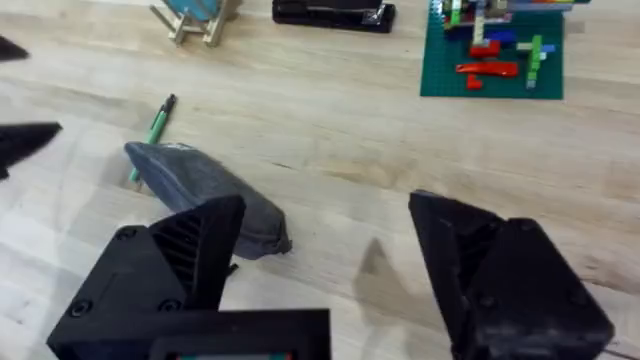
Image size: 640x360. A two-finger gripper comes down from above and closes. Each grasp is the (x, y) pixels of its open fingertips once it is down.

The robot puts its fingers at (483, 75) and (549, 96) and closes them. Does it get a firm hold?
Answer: No

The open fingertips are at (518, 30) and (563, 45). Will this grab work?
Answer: No

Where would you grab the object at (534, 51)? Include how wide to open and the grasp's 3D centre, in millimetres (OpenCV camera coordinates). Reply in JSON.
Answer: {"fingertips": [[493, 55], [559, 73]], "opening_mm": 76, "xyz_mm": [240, -132, 435]}

